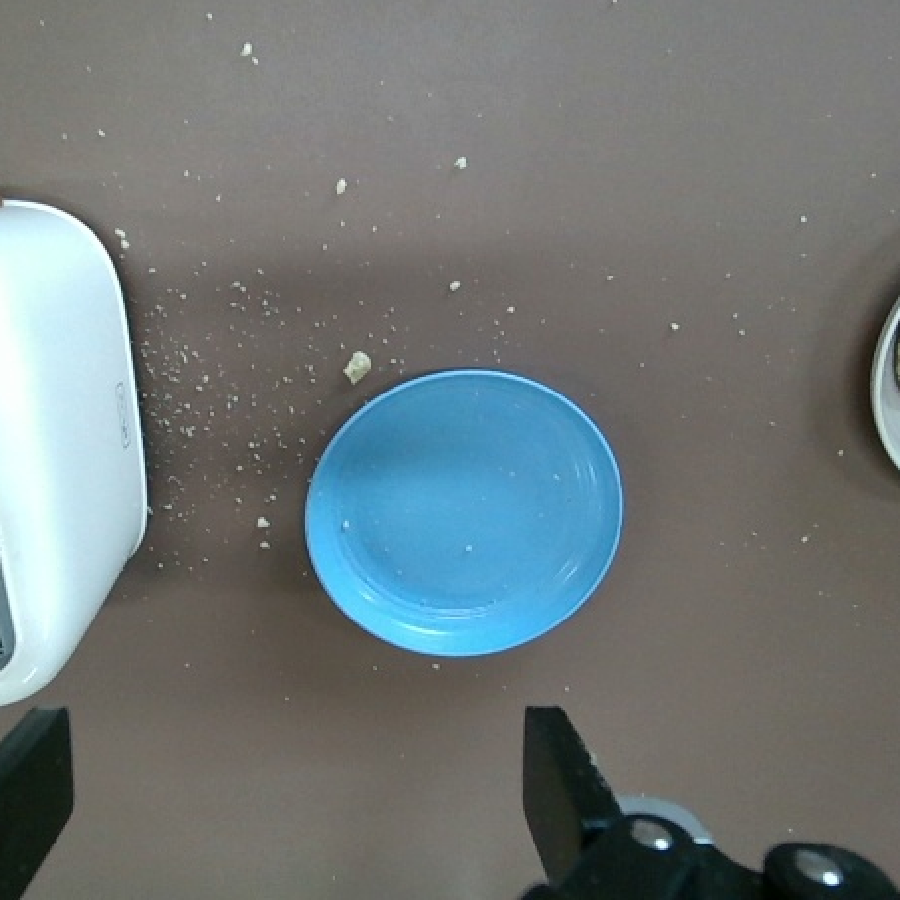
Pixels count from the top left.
**Question:** Not the length, the width: how wide is the blue plate in cm? A rough figure will do.
**Answer:** 20

**Question:** what depth is the blue plate at
(in cm) A rough figure will do.
**Answer:** 49

